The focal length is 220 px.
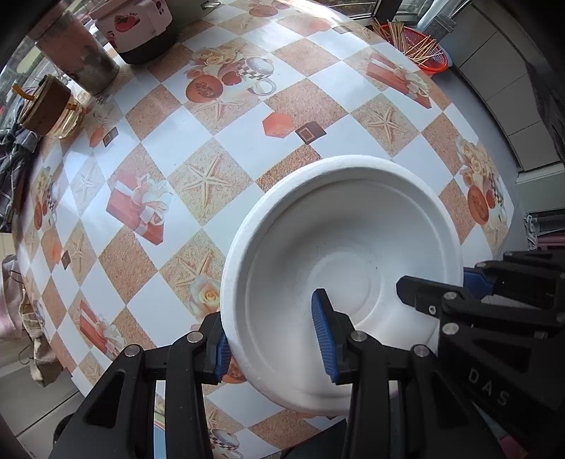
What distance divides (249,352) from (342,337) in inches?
1.85

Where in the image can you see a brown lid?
(49,109)

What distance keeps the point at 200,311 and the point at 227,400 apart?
12.8 cm

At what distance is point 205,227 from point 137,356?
0.571 ft

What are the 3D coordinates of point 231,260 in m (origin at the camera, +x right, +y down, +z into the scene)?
(-0.021, 0.009, 0.097)

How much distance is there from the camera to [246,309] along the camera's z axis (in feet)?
0.35

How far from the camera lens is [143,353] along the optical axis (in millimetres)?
66

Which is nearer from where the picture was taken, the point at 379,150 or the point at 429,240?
the point at 429,240

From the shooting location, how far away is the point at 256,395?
0.717 ft

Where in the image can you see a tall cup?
(76, 60)

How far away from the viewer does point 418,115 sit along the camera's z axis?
0.23 meters

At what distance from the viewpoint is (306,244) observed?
0.452 ft

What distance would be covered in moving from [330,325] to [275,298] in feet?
0.15

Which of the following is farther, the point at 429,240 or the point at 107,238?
the point at 107,238

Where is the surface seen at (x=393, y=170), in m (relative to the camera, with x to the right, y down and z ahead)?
(0.064, -0.039, 0.104)

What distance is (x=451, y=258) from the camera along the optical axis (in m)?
0.11

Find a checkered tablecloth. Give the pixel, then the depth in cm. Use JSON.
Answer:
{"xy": [212, 134], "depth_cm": 22.7}

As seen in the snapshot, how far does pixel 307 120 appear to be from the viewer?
0.23 m

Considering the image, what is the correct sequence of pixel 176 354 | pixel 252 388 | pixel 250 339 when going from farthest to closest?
pixel 252 388
pixel 250 339
pixel 176 354

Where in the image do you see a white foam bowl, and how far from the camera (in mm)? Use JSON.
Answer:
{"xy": [339, 247], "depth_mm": 146}

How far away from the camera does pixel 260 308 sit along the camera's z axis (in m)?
0.12
